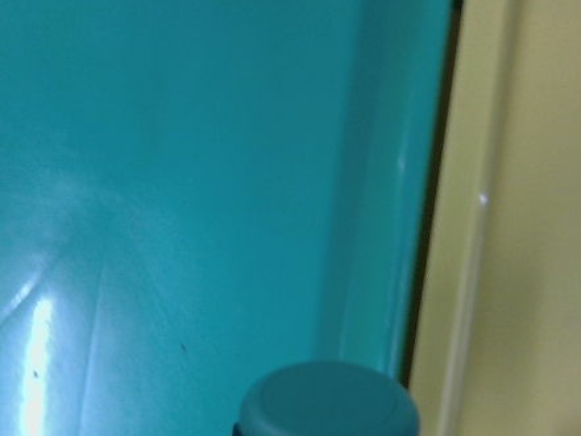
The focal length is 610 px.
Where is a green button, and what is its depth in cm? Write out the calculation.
Location: (322, 416)
Opposite edges: (240, 418), (418, 418)
Size in pixels = 418 − 240 = 178 px
Real size ≈ 4.4 cm
Depth = focal length × real size / size in pixels = 610 × 4.4 / 178 = 15.1 cm
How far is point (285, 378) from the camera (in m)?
0.161
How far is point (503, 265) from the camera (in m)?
0.248
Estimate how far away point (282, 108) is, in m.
0.252
